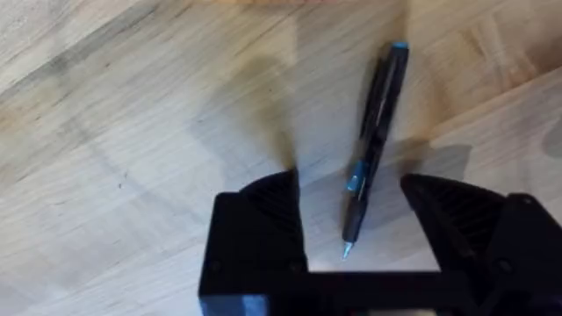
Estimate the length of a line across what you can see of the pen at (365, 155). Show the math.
Real size ≈ 12.8 cm
Edges: (342, 238), (398, 42)
Apparent size = sqrt((398 - 342)^2 + (238 - 42)^2) = 204 px
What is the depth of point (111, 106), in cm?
18.8
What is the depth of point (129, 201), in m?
0.214
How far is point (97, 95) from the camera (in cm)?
18.5
